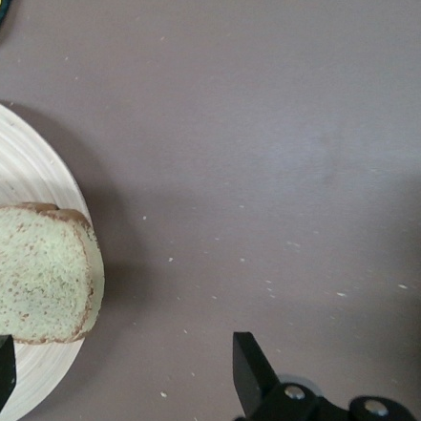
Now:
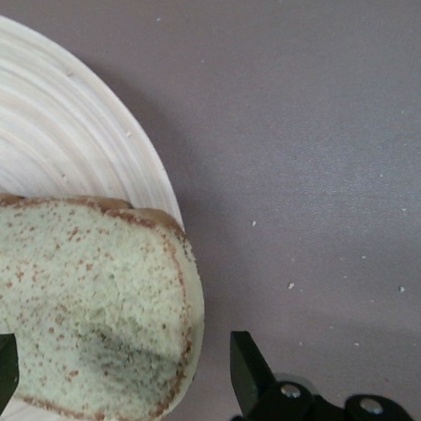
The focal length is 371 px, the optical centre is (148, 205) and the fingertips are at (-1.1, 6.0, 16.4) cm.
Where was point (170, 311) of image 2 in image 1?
[79, 270]
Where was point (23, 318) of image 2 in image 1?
out of view
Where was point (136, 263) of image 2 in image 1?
[58, 243]
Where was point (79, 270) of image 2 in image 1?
[25, 250]
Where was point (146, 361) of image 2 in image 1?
[68, 302]
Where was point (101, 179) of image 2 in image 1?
[37, 190]
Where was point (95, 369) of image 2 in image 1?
[39, 311]
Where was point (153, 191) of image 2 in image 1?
[69, 197]
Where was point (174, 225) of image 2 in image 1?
[82, 219]
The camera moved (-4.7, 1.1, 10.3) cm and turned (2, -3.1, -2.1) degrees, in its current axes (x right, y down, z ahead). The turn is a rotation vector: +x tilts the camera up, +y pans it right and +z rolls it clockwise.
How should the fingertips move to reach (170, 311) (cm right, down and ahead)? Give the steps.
Same point in image 1: (79, 270)
Lens distortion: small
With the camera's turn undone = (79, 270) rotated by (-2, 3.1, 2.1) degrees = (97, 281)
Disparity in x = 97 - 170 = -73 px
Pixels from centre = 97 - 148 = -51 px
Depth = (focal length · move right - pixels from centre · move ahead) / disparity = (371 · (-4.7) - (-51) · 10.3) / (-73) = (-1743.7 - (-525.3)) / (-73) = -1218.4 / (-73) = 16.7 cm
Right of the camera = (x - centre x) · depth / focal length = (170 - 148) · 16.7 / 371 = 1.0 cm
Down from the camera = (y - centre y) · depth / focal length = (311 - 205) · 16.7 / 371 = 4.8 cm
Offset = (right, down, depth) - fingertips = (1.0, 4.8, 16.7) - (-1.1, 6.0, 16.4) = (2.1, -1.2, 0.3) cm
If I closed now, would that point be between the fingertips? maybe
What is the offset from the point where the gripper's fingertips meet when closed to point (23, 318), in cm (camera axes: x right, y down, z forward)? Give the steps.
Same point in image 1: out of view, so can't triangulate
Estimated depth ≈ 19.5 cm
Right of the camera = (x - centre x) · depth / focal length = (23 - 148) · 19.5 / 371 = -6.6 cm
Down from the camera = (y - centre y) · depth / focal length = (318 - 205) · 19.5 / 371 = 5.9 cm
Offset = (right, down, depth) - fingertips = (-6.6, 5.9, 19.5) - (-1.1, 6.0, 16.4) = (-5.5, -0.1, 3.1) cm
If I closed now, would that point be between the fingertips? no
